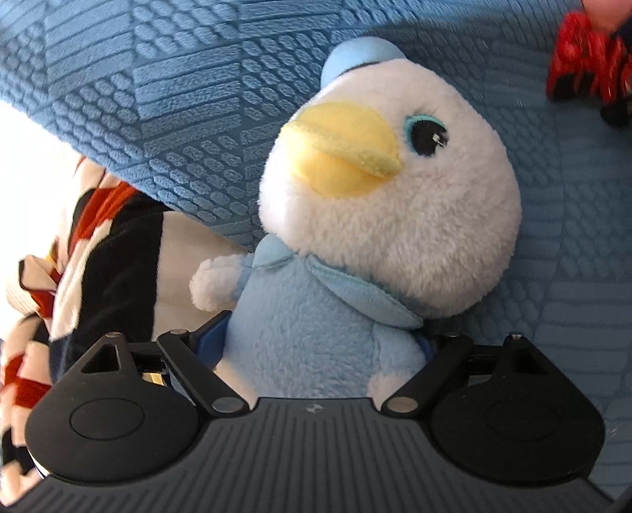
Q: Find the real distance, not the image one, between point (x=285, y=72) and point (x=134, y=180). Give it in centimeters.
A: 11.4
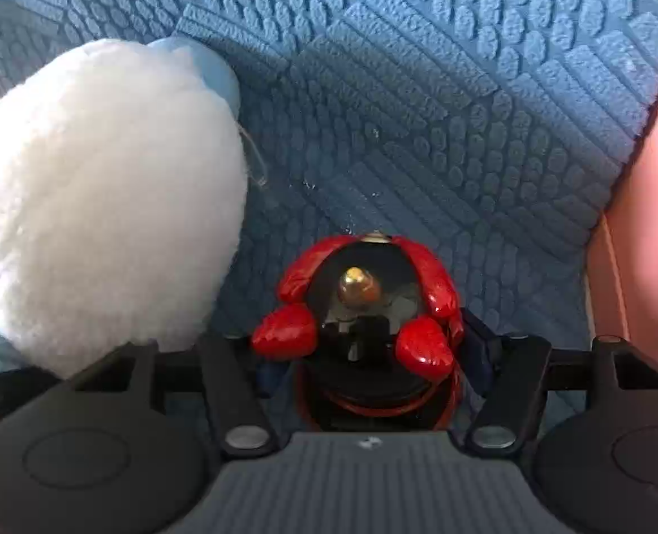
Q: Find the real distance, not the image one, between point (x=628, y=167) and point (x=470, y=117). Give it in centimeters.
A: 7.5
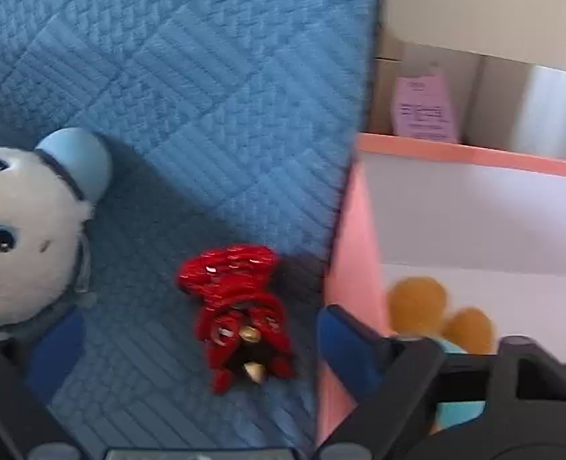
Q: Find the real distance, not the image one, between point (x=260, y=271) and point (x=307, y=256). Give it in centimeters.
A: 4.2
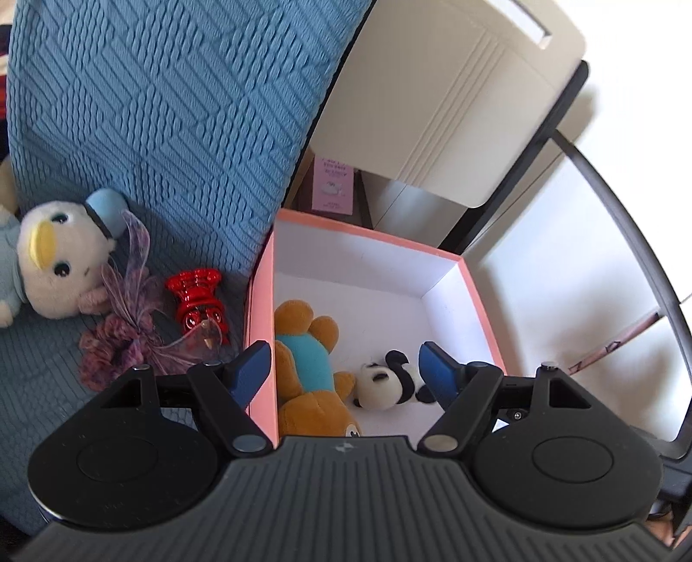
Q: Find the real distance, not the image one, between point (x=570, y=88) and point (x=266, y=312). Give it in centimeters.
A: 50.3
